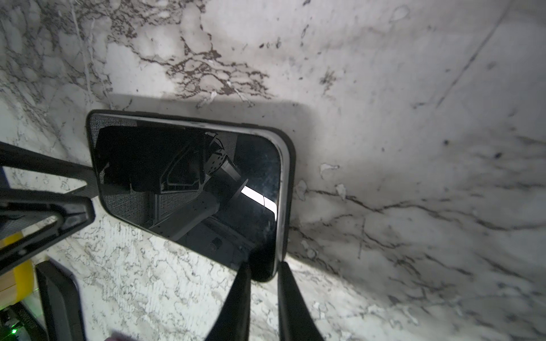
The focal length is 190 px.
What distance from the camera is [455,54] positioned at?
0.066m

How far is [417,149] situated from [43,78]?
280 millimetres

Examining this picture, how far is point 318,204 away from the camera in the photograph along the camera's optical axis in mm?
94

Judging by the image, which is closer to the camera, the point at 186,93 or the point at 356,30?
the point at 356,30

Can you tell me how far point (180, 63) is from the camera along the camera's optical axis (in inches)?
4.35

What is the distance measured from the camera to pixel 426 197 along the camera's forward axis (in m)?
0.077

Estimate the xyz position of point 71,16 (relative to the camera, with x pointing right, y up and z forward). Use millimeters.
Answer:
(-142, 102, 140)

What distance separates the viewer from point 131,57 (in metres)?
0.124

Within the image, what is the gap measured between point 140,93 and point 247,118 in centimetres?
8.0

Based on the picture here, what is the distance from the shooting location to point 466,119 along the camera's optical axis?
0.068 m

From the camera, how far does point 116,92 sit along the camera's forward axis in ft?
0.445

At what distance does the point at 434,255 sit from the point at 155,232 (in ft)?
0.499

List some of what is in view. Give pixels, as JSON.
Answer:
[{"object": "phone case", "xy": [291, 165]}]

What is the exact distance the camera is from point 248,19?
0.300ft

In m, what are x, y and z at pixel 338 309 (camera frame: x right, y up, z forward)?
(0.039, -0.071, 0.100)

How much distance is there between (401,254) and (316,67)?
86mm

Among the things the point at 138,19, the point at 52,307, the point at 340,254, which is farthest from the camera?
the point at 52,307

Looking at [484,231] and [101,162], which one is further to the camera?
[101,162]
